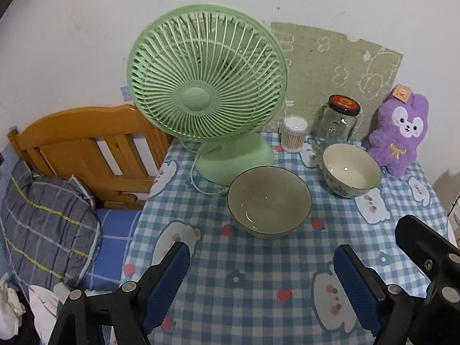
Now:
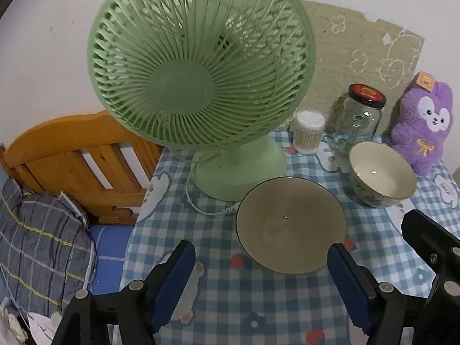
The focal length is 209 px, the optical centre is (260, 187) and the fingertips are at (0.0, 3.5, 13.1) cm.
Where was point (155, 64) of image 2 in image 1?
[179, 79]
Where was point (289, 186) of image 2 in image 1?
[270, 173]
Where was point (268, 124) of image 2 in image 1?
[255, 125]
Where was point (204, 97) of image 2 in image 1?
[210, 104]
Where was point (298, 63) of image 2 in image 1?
[276, 84]
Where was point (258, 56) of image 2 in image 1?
[248, 77]
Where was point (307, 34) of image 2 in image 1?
[282, 64]
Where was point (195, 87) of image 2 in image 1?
[204, 97]
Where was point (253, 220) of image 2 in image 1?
[240, 198]
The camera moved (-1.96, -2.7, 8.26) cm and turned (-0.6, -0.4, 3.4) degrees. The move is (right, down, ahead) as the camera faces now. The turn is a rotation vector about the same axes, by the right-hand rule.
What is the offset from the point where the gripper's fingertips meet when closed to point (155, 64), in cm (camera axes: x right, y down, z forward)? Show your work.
In image 1: (179, 79)
Lens distortion: too large to triangulate
Estimated depth ≈ 11.9 cm
Right of the camera ≈ -7.7 cm
Down from the camera ≈ -9.0 cm
Offset = (right, down, depth) - fingertips = (-7.7, -9.0, 11.9) - (0.0, 3.5, 13.1) = (-7.7, -12.5, -1.2) cm
Between the fingers? no
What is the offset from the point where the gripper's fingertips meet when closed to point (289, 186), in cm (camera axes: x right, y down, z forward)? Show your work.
In image 1: (270, 173)
Lens distortion: small
Without the rotation = (270, 173) rotated by (0.6, 0.4, -3.4) degrees = (271, 170)
Disparity in x = 271 - 289 = -18 px
Pixels from centre = 271 - 260 = 11 px
Depth = (focal length · move right - pixels from centre · move ahead) / disparity = (209 · (-1.96) - 11 · 8.26) / (-18) = (-409.64 - 90.86) / (-18) = -500.5 / (-18) = 27.8 cm
Right of the camera = (x - centre x) · depth / focal length = (289 - 260) · 27.8 / 209 = 3.9 cm
Down from the camera = (y - centre y) · depth / focal length = (186 - 187) · 27.8 / 209 = -0.1 cm
Offset = (right, down, depth) - fingertips = (3.9, -0.1, 27.8) - (0.0, 3.5, 13.1) = (3.9, -3.6, 14.7) cm
Between the fingers? no
